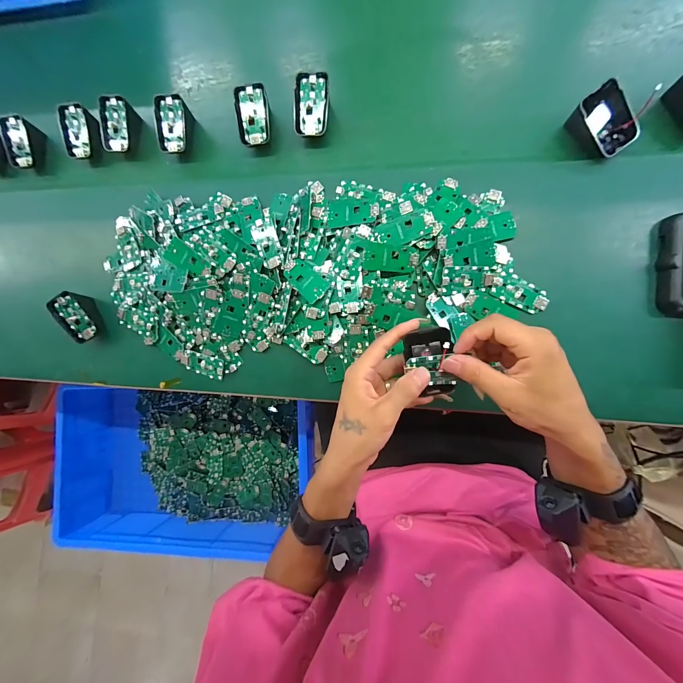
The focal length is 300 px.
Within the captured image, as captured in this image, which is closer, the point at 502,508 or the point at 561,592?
the point at 561,592

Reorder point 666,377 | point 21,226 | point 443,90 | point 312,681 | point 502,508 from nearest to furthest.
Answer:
point 312,681 → point 666,377 → point 502,508 → point 21,226 → point 443,90

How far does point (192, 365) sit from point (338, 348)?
20.8cm

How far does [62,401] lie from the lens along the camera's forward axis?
29.09 inches

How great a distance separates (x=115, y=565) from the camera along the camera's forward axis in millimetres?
1235

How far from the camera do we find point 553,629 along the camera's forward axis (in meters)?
0.23

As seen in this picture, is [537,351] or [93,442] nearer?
[537,351]

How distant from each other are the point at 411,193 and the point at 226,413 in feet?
2.23

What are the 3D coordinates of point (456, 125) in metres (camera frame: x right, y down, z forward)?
(0.214, -0.403, 0.564)

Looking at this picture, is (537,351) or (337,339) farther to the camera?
(337,339)

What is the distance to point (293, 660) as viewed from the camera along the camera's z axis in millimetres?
250

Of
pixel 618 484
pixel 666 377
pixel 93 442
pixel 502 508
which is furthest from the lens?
pixel 93 442

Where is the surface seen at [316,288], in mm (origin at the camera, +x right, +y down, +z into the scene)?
(-30, -64, 364)

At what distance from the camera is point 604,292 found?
0.36 meters

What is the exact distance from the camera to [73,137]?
448 mm

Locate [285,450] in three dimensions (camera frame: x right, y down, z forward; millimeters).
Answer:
(-137, 267, 743)

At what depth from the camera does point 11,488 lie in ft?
4.27

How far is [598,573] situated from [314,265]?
1.438 feet

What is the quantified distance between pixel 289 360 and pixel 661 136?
50.5 centimetres

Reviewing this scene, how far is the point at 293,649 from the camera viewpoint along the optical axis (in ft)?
0.85

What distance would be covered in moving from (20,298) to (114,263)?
0.15 metres

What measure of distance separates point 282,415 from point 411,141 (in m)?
0.68

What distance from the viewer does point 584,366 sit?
37.3 centimetres
